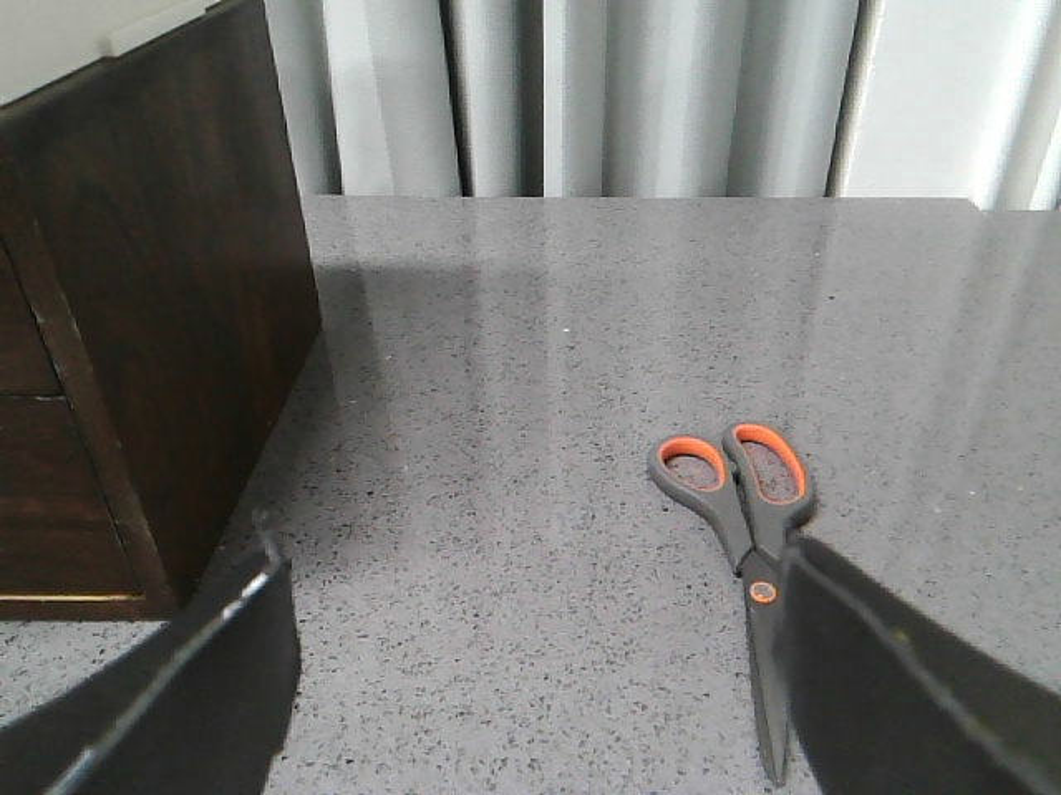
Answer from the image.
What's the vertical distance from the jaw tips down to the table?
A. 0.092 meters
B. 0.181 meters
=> B.
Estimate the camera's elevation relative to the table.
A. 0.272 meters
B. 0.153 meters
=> A.
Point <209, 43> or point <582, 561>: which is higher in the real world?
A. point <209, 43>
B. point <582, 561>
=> A.
